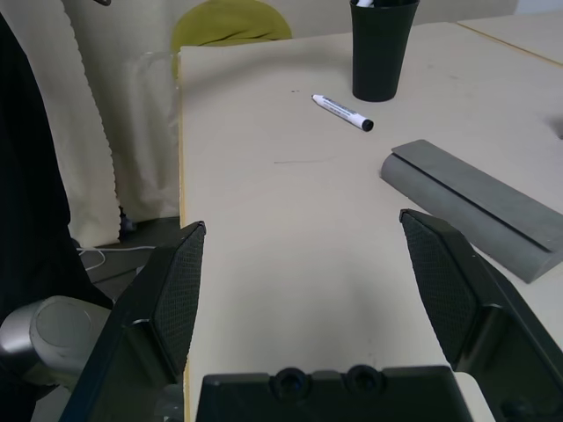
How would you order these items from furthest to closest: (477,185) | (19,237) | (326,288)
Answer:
(19,237), (477,185), (326,288)

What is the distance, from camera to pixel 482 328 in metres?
0.08

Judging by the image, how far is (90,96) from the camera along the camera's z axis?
3.460 ft

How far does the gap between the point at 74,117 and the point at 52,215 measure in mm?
623

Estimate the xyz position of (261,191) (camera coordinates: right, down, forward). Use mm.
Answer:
(-14, -19, 339)

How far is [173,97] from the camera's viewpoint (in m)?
1.16

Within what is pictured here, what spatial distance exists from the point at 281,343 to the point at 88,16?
1125 millimetres

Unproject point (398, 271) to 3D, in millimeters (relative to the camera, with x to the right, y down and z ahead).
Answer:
(92, 46, 259)

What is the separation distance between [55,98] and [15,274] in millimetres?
784

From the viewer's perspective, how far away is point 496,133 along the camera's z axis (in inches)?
15.82

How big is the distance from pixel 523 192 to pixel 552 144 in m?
0.11

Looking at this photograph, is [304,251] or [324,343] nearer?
[324,343]

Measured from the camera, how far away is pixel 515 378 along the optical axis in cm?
7.6

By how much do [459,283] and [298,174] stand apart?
0.27 m

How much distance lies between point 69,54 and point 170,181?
533mm

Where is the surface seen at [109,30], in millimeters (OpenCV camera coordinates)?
(-489, -529, 1003)

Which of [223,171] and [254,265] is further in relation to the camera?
[223,171]

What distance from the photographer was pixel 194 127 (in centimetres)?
44.6

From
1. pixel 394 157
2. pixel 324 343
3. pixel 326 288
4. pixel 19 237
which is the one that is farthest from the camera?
pixel 19 237

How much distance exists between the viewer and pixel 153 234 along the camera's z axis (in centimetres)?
139.2

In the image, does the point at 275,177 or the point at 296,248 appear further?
the point at 275,177

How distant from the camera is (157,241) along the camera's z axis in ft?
4.48

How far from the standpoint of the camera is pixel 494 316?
81 millimetres
